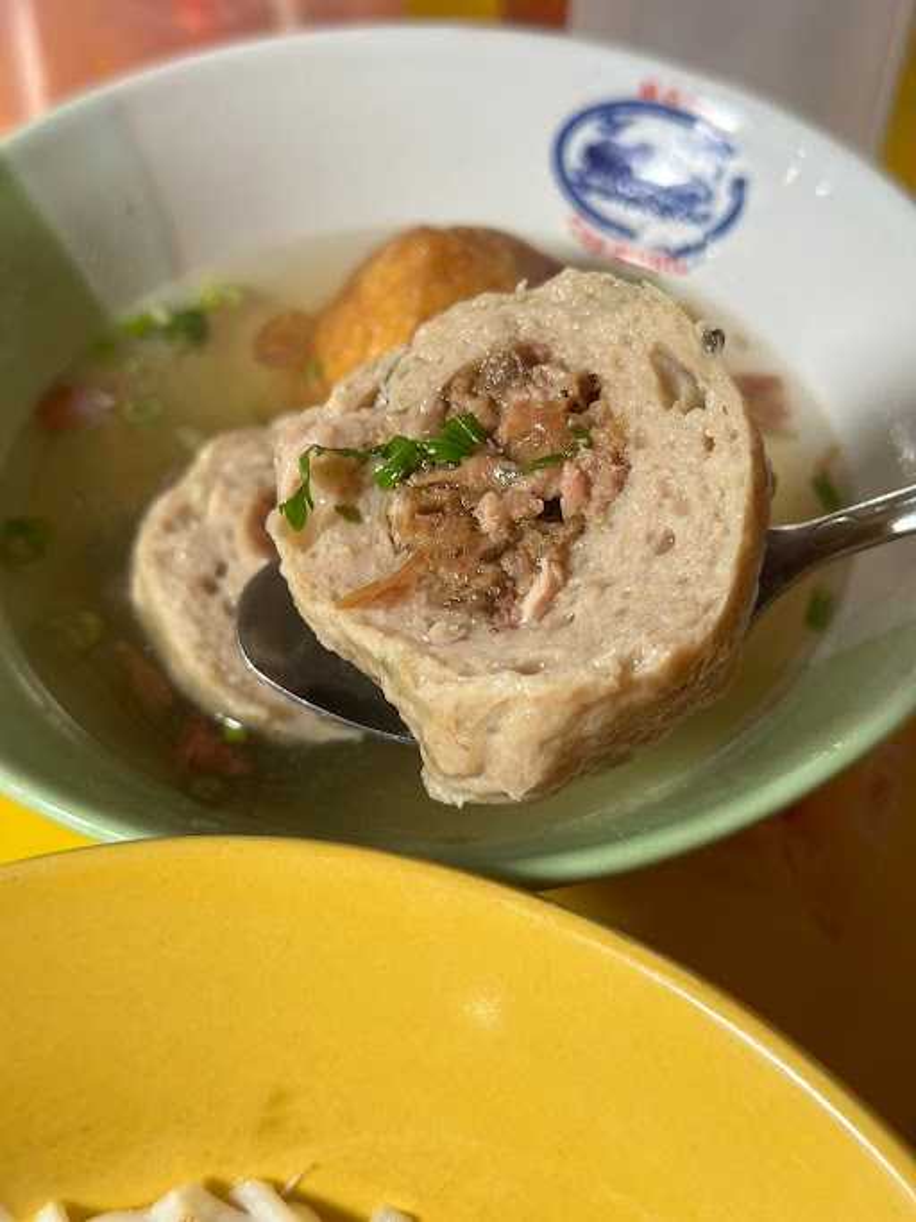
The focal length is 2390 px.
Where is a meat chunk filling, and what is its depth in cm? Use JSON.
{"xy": [510, 489], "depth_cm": 28.9}
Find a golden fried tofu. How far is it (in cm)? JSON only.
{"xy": [417, 288], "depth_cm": 35.3}
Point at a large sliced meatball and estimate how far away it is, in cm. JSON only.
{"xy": [530, 530], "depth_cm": 28.9}
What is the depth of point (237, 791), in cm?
31.7
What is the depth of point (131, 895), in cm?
25.8
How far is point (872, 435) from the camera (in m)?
0.352
